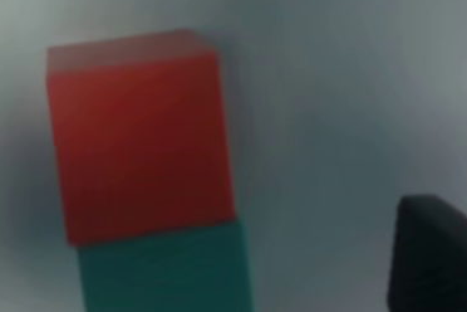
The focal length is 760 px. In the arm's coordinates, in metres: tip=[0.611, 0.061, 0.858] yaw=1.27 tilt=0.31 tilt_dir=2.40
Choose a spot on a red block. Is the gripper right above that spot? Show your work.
Red block: at (137, 133)
Where the gripper would land: (102, 142)
Error right in the picture ≈ 0.009 m
Error up in the picture ≈ 0.002 m
Picture right, in the arm's axes = (cos(yaw), sin(yaw)) = (cos(1.27), sin(1.27)) = (0.296, 0.955)
Picture up, in the arm's axes = (-sin(yaw), cos(yaw)) = (-0.955, 0.296)
Move = error right × picture right + error up × picture up = 0.009 × (0.296, 0.955) + 0.002 × (-0.955, 0.296) = (0.001, 0.009) m
New position = tip + move = (0.611, 0.061) + (0.001, 0.009) = (0.612, 0.070) m
Distance to move = √(0.001² + 0.009²) = 0.009 m
Lined up (within 0.02 m)? 0.009 < 0.02, so yes
